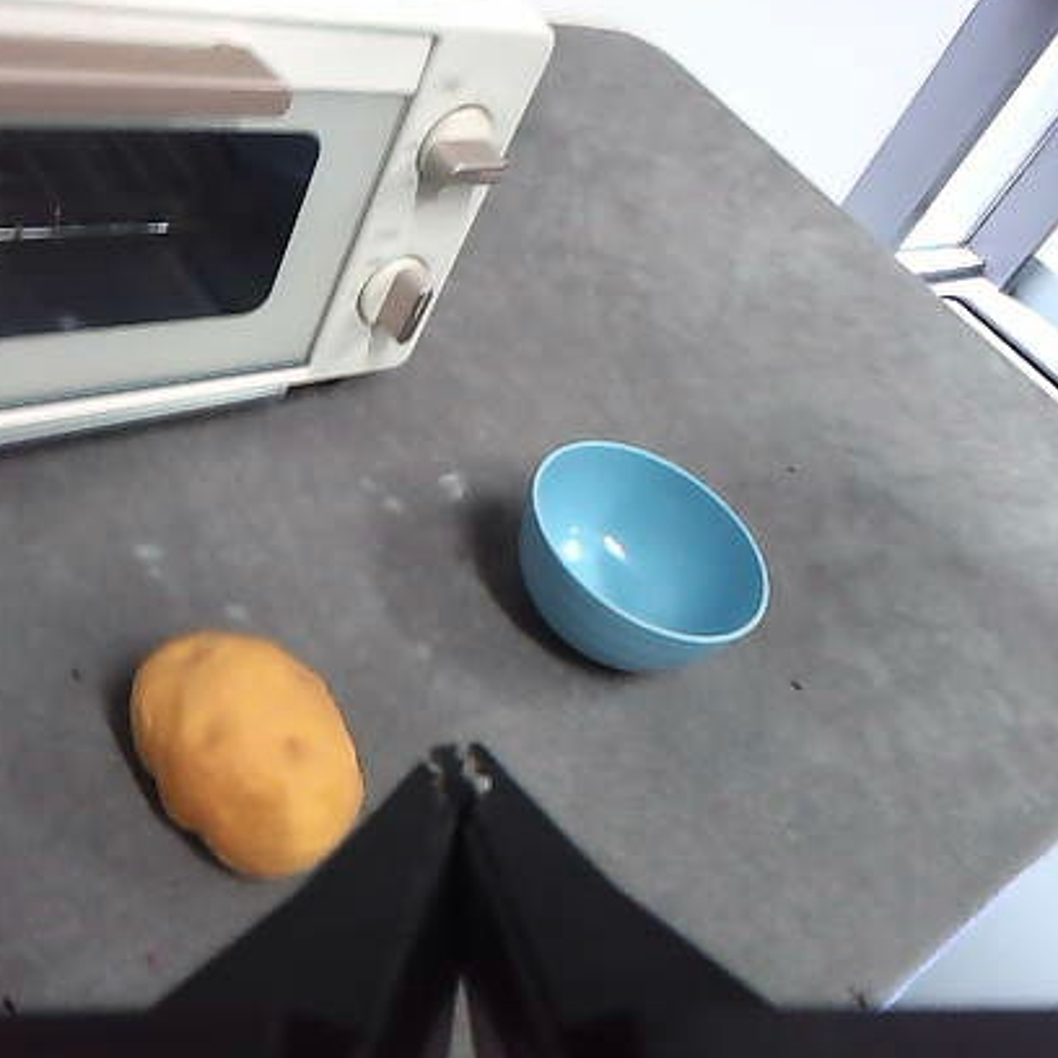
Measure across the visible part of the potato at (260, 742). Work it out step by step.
True size ≈ 6.8 cm
Opposite edges: (156, 798), (334, 704)
Size in the image = √((334 - 156)² + (798 - 704)²) = 201 px
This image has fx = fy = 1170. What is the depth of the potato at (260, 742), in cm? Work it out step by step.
Distance from the camera = focal length × true size / size in the image = 1170 × 6.8 / 201 = 39.6 cm
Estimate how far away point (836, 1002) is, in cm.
46.9
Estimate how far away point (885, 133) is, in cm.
171.3
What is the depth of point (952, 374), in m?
0.924
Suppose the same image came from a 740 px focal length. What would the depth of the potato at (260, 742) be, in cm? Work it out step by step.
Distance from the camera = focal length × true size / size in the image = 740 × 6.8 / 201 = 25.0 cm
